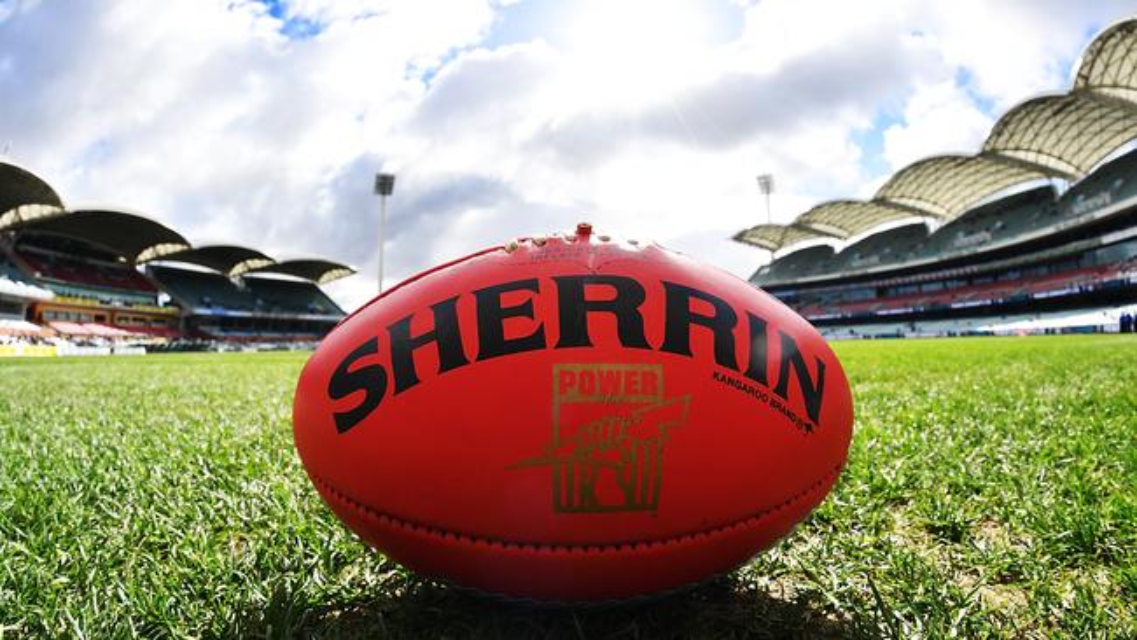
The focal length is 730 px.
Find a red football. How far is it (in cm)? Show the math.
Location: (572, 418)
Opposite edges: (294, 424), (851, 418)
Size in the image = sqrt((851 - 294)^2 + (424 - 418)^2) = 557 px
Actual size: about 27.5 cm
Depth = focal length * actual size / size in the image = 730 * 27.5 / 557 = 36.0 cm
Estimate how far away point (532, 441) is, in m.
0.36
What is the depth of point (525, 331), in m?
0.36
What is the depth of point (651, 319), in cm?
36.3
